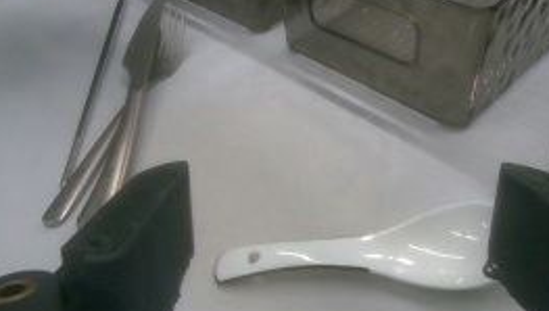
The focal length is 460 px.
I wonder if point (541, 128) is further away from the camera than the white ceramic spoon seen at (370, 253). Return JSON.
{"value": true}

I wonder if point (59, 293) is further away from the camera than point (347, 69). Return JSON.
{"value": false}

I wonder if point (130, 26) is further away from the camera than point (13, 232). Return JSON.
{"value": true}

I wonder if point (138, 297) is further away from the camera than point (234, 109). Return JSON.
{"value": false}

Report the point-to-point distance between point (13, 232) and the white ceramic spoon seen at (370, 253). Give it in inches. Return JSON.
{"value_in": 7.4}

